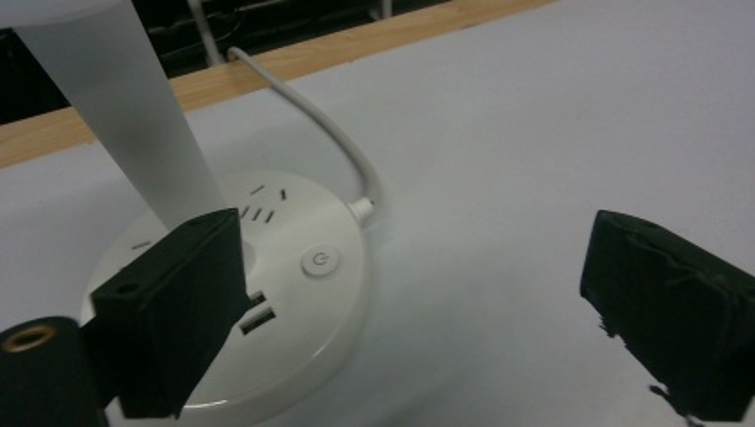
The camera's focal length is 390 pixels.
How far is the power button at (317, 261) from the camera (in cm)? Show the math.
Real size ≈ 1.5 cm
Edge pixels: (301, 261), (339, 261)
Size in pixels = 339 − 301 = 38 px
Depth = focal length × real size / size in pixels = 390 × 1.5 / 38 = 15.4 cm
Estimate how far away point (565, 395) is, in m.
0.152
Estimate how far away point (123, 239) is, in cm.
17.1
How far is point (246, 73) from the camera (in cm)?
32.3
